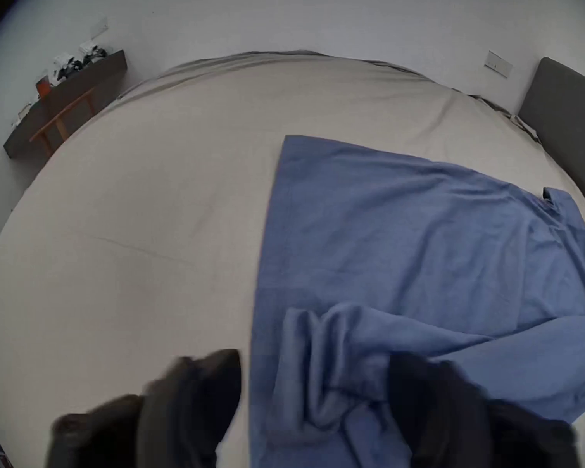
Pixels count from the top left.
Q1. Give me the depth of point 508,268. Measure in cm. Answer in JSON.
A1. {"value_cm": 14.0}

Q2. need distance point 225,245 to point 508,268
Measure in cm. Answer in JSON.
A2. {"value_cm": 26.2}

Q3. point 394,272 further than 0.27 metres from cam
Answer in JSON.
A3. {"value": false}

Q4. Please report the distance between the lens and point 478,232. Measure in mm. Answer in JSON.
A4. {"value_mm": 174}

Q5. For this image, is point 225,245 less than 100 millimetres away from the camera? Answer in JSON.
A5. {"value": false}

